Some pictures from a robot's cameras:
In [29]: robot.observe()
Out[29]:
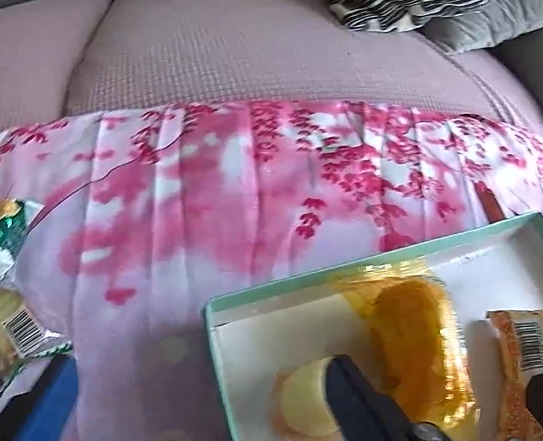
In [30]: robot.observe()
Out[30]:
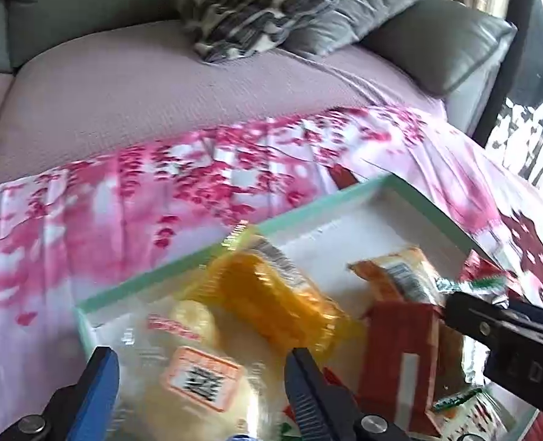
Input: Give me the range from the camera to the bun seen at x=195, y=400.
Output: 0.136 m
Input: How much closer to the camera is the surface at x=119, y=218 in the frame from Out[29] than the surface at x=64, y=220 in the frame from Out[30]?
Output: 0.059 m
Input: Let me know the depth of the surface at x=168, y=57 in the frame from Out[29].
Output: 0.368 m
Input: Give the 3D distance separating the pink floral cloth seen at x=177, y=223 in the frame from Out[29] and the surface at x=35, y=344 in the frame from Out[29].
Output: 0.114 m
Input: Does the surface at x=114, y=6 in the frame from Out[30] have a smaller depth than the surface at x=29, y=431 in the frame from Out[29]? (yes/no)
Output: No
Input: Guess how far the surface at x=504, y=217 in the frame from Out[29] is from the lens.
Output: 0.285 m
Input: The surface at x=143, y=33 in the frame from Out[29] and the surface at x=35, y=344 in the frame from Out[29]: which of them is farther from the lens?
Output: The surface at x=143, y=33 in the frame from Out[29]
